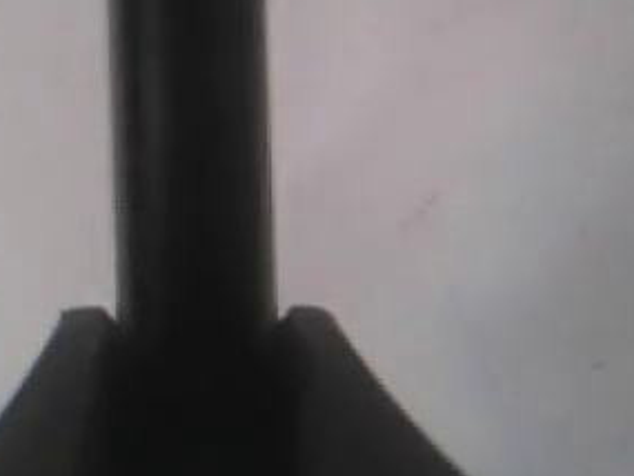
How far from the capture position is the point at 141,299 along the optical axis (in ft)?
0.353

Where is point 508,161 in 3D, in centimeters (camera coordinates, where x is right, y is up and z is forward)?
(2.2, 0.9, 13.2)

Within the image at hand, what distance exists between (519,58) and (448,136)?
0.039 feet

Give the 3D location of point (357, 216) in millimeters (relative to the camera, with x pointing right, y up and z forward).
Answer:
(5, 3, 134)

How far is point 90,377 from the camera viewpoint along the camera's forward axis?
0.102 meters

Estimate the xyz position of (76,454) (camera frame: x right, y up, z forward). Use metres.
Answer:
(-0.020, -0.018, 0.090)

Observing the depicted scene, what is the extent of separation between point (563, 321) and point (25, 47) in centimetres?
7.3

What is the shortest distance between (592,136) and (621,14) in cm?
1.4

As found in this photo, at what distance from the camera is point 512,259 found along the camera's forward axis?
0.446 ft

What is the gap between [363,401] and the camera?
3.96 inches

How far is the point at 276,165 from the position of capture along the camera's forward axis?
13.2 centimetres

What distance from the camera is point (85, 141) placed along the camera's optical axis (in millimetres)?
131

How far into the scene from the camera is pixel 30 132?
130 millimetres

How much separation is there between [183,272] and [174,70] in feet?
0.064

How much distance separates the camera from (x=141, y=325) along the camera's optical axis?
0.108 m

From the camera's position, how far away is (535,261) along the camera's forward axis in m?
0.136

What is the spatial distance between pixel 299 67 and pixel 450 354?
4.1cm

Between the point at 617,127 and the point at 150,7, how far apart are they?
58 mm
